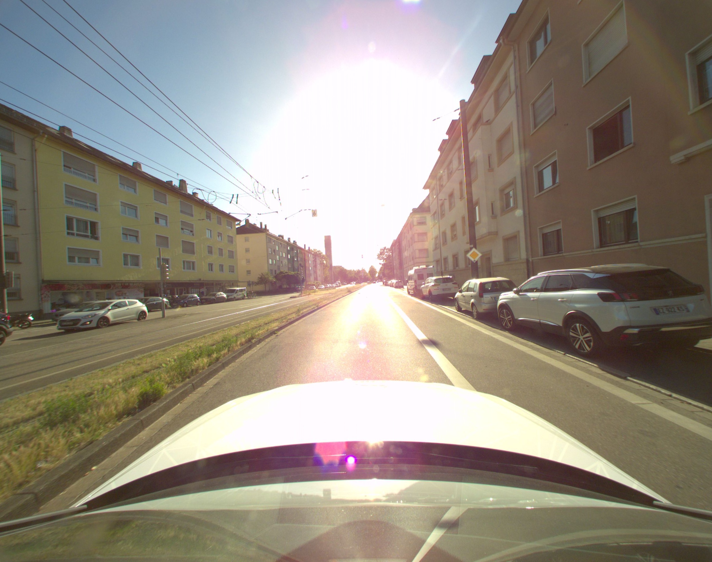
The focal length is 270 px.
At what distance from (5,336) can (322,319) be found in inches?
470

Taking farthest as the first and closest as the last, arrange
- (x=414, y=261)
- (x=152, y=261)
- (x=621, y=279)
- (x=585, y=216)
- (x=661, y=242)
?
1. (x=414, y=261)
2. (x=152, y=261)
3. (x=585, y=216)
4. (x=661, y=242)
5. (x=621, y=279)

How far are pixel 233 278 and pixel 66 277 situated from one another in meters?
27.4

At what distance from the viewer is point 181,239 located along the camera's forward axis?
3750cm

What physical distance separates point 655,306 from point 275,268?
73759mm

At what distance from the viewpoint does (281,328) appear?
8.87 metres

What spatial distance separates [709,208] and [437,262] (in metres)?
28.5

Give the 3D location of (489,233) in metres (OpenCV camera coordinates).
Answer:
(8.44, -3.02, 17.52)

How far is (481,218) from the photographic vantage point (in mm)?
18516

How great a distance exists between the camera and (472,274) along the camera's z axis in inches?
883

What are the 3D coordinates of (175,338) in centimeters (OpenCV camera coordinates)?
(-588, 184, 843)

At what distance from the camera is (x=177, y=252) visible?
3639 centimetres

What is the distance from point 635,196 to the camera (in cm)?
837

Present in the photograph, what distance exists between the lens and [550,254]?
1282 cm

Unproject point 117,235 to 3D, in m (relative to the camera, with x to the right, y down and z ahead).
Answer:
(-25.60, -4.56, 27.99)

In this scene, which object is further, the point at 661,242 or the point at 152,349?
the point at 661,242

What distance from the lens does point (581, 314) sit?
4900mm

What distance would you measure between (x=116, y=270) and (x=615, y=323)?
124 feet

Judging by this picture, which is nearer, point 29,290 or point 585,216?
point 585,216

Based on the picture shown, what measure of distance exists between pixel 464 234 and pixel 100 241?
3500 centimetres

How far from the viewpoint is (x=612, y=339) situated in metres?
4.51

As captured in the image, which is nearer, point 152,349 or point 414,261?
point 152,349

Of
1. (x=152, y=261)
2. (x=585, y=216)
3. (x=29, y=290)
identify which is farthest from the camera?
(x=152, y=261)
